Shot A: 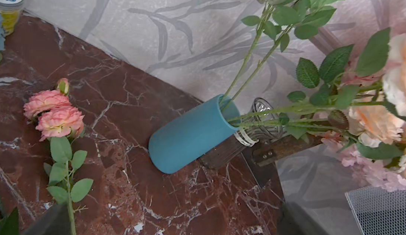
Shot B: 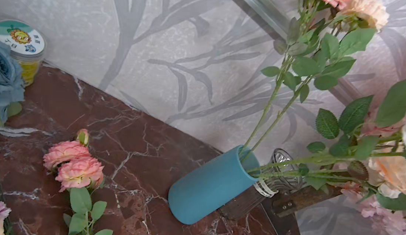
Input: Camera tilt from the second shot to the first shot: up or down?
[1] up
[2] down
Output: 2
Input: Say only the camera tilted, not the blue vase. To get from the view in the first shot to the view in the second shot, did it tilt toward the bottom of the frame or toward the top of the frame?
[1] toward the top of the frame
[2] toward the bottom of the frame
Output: 1
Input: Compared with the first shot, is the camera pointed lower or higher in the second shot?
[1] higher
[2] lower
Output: 1
